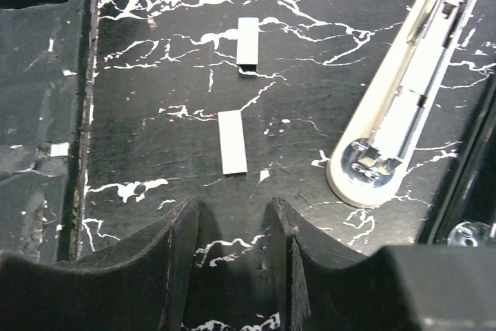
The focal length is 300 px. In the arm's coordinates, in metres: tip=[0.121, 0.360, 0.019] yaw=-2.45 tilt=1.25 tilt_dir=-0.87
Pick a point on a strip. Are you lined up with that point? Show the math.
Strip: at (234, 165)
Going straight down, the gripper lands at: (233, 207)
Gap right in the picture ≈ 0.001 m
Gap up in the picture ≈ 0.020 m
Picture right, in the arm's axes = (cos(yaw), sin(yaw)) = (cos(-2.45), sin(-2.45)) = (-0.770, -0.638)
Picture up, in the arm's axes = (-sin(yaw), cos(yaw)) = (0.638, -0.770)
Move = gap right · picture right + gap up · picture up = 0.001 · (-0.770, -0.638) + 0.020 · (0.638, -0.770) = (0.012, -0.016) m
New position = tip + move = (0.121, 0.360) + (0.012, -0.016) = (0.133, 0.344) m
Distance to move = √(0.012² + (-0.016)²) = 0.02000 m
Lined up (within 0.02 m)? 0.02000 ≥ 0.02, so no
